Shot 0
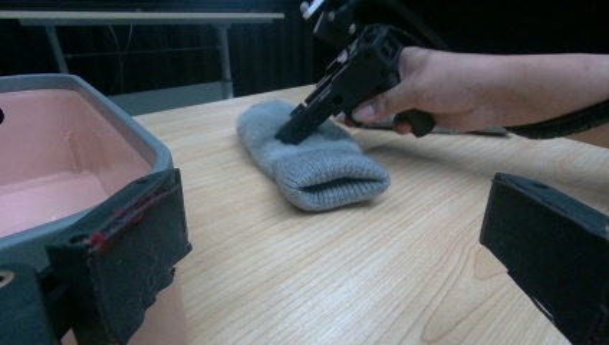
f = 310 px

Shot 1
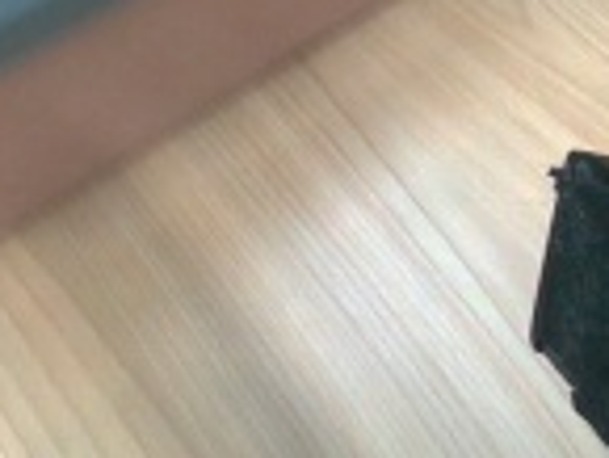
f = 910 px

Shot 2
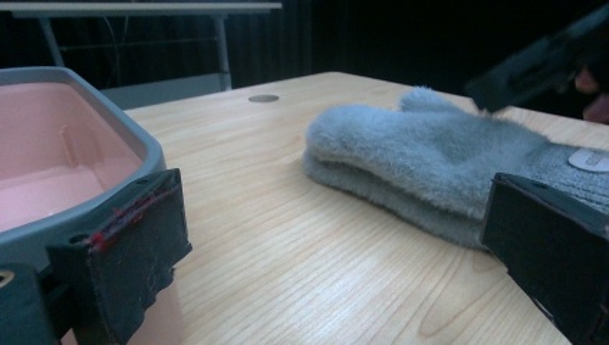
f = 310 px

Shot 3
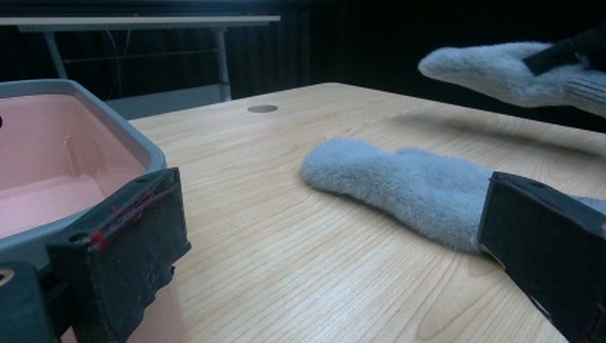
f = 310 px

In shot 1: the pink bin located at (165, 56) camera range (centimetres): 22.3
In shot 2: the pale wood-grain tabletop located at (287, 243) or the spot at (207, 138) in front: pale wood-grain tabletop located at (287, 243)
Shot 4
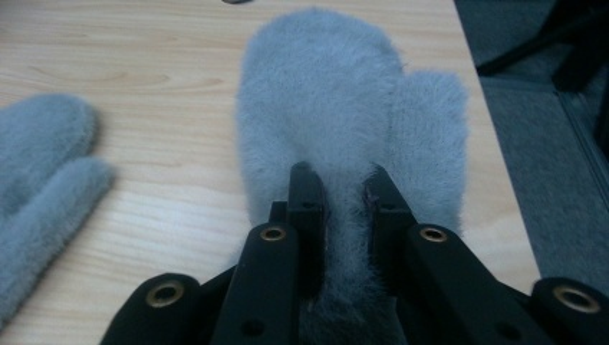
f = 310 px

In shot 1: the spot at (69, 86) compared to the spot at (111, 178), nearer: spot at (69, 86)
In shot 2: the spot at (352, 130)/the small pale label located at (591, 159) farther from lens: spot at (352, 130)
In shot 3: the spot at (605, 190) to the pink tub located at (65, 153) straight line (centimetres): 47.5
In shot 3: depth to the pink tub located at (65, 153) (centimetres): 28.0
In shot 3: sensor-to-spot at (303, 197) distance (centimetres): 25.9
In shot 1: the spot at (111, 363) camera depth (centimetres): 23.1
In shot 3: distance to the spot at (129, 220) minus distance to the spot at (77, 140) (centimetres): -20.9
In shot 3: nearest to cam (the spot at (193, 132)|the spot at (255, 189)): spot at (255, 189)
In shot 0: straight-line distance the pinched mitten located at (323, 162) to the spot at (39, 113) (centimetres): 24.4
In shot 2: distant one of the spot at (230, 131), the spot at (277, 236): spot at (230, 131)
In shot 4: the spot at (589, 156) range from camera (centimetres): 100.1
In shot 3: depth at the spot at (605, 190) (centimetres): 26.0
